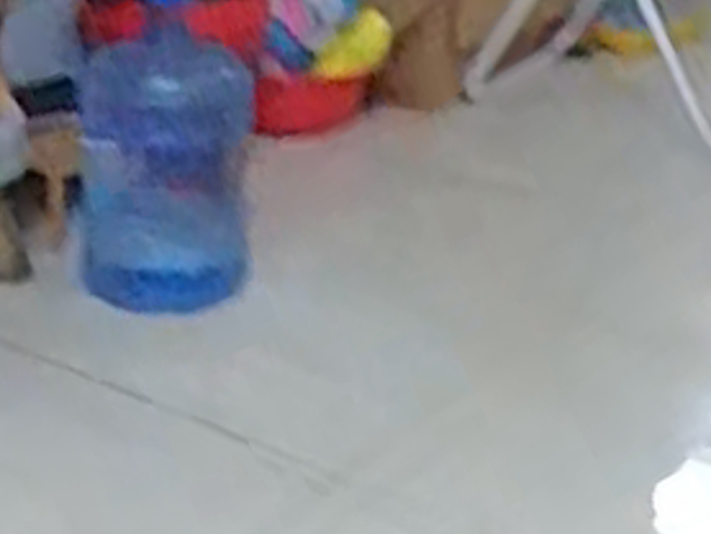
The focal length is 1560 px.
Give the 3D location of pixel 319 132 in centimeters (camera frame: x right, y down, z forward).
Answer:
(-5.3, -19.9, 232.1)

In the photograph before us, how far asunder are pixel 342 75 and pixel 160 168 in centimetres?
64.0

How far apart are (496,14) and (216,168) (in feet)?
2.835

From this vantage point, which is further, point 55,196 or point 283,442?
point 55,196

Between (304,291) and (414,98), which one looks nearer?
(304,291)

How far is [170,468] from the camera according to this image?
5.168ft

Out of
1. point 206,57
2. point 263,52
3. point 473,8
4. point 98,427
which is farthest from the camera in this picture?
point 473,8

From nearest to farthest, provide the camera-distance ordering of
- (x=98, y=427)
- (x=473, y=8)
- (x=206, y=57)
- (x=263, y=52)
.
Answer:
1. (x=98, y=427)
2. (x=206, y=57)
3. (x=263, y=52)
4. (x=473, y=8)

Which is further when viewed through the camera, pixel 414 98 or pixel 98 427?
pixel 414 98

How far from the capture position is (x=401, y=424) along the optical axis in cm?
168.7

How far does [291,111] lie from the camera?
226.8cm

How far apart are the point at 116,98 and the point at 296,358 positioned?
0.357 metres

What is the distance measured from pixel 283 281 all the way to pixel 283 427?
0.240 m

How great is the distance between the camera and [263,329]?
1794mm

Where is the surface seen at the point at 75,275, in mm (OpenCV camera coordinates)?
(-339, 11, 1880)

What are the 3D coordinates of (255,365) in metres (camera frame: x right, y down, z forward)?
(-0.112, 0.111, 1.750)

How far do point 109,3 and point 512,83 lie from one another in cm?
85.7

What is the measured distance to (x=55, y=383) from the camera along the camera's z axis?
1.569 metres

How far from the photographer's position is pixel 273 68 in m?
2.128

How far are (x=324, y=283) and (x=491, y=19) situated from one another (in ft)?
2.489

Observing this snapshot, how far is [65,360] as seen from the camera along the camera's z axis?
5.181 feet

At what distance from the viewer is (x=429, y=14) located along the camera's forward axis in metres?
2.416

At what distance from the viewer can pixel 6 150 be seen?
5.830ft
